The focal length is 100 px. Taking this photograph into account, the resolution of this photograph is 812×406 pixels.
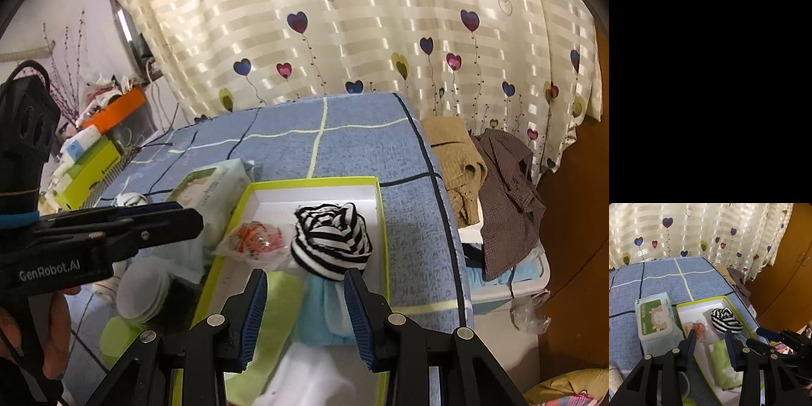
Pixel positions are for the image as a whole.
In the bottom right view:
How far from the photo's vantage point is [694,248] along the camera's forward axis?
1.752 ft

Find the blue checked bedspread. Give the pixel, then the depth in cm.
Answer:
(660,284), 30.4 cm

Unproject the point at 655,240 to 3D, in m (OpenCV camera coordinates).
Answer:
(-0.302, -0.356, 0.377)

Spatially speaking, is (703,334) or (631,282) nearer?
(703,334)

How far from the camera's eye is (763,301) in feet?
3.003

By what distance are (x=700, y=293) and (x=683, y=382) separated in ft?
0.886

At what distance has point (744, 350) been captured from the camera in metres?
0.074

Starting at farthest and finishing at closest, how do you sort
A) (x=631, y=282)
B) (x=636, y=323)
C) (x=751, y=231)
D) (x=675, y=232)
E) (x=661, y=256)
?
(x=751, y=231) → (x=661, y=256) → (x=675, y=232) → (x=631, y=282) → (x=636, y=323)

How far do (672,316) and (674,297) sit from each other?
126mm

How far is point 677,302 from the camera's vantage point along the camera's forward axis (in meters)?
0.275

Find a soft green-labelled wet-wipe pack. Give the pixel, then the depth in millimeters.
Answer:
(652, 318), 150 millimeters

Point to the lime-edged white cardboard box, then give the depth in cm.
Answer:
(726, 300), 29.2 cm

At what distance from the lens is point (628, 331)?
17.0 cm

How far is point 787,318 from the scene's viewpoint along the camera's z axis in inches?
27.22

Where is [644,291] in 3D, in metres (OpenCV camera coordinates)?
(-0.220, -0.046, 0.265)

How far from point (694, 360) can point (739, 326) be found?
5.03 inches

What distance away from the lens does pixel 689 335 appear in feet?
0.340

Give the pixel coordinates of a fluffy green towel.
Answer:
(723,365)

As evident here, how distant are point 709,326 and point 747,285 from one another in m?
0.981

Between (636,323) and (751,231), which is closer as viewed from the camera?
(636,323)

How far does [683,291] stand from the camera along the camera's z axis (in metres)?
0.308
